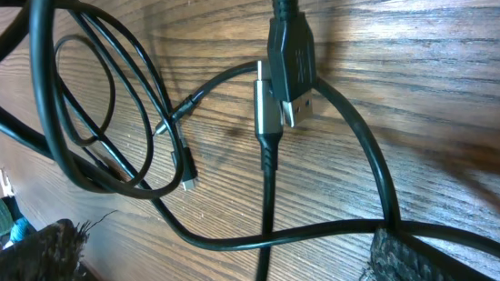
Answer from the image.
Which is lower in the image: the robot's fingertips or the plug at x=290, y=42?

the robot's fingertips

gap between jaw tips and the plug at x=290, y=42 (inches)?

2.6 inches

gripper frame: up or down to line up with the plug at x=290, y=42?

up

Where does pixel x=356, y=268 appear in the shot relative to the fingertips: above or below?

below

